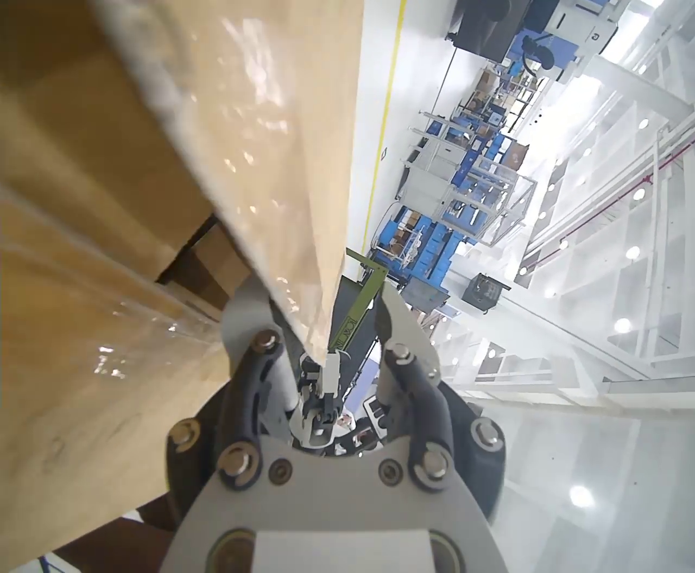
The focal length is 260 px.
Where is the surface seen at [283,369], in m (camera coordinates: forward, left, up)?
(0.088, 0.019, -0.027)

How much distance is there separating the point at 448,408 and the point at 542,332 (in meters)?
6.305

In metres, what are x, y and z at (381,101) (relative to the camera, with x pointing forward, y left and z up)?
(2.208, -0.378, 1.650)

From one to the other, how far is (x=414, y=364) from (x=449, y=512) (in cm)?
3.9

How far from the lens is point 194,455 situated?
66 millimetres

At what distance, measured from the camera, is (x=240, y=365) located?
8.0 cm

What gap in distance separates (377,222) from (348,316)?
4.045 m

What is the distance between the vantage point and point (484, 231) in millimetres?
4765

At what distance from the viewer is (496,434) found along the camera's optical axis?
2.65 inches

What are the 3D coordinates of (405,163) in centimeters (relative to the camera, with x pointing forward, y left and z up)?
(407.2, -106.7, 201.6)

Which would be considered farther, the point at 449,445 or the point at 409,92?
the point at 409,92

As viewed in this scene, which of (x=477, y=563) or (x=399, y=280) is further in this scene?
(x=399, y=280)

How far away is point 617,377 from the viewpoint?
4351 millimetres

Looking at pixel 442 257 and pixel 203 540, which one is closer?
pixel 203 540

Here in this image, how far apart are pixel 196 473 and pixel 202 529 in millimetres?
15

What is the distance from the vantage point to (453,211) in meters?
4.870

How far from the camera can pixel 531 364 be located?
520.1cm

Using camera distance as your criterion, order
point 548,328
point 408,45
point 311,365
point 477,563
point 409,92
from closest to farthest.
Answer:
point 477,563, point 311,365, point 408,45, point 409,92, point 548,328

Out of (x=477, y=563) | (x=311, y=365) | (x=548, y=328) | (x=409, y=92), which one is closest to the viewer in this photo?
(x=477, y=563)

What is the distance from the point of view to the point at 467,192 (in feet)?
14.530

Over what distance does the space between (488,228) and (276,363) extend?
5780mm

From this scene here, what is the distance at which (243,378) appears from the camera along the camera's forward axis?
0.076m

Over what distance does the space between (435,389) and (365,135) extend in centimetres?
263.8
